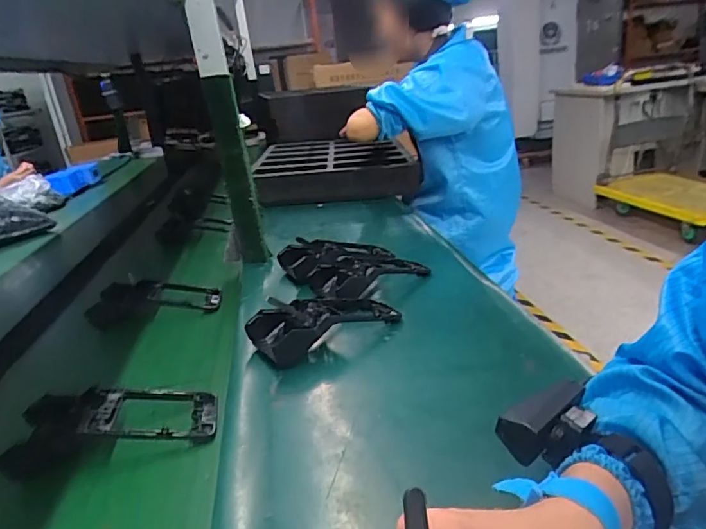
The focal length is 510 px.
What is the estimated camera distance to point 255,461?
423mm

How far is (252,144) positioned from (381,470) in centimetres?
243.9

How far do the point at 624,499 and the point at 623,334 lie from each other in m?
1.841

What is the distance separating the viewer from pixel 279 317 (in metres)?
0.613

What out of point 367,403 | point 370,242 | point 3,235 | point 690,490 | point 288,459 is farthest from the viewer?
point 3,235

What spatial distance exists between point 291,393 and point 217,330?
21.4 cm

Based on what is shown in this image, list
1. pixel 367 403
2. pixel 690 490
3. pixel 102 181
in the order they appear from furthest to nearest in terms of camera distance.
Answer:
1. pixel 102 181
2. pixel 367 403
3. pixel 690 490

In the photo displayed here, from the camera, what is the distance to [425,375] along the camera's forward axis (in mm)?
525

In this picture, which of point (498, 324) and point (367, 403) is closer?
point (367, 403)

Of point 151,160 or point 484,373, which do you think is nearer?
point 484,373

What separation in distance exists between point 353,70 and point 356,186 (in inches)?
57.74

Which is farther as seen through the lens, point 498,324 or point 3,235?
point 3,235

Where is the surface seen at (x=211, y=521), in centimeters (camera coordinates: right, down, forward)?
(-10.4, 19.0, 37.4)

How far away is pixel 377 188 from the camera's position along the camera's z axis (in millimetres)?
1266

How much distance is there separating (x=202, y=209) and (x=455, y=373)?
1.009m

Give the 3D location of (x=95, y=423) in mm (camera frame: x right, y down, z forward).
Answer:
(-239, 148, 469)

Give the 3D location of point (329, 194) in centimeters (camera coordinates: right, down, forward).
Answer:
(-5.9, -17.5, 125.8)

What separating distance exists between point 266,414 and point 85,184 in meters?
1.744

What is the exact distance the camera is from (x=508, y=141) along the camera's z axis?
1283 mm

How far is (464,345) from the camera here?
57.6cm

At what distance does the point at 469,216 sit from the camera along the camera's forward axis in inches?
52.09

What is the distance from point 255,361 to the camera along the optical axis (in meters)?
0.580

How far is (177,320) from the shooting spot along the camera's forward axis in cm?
72.6
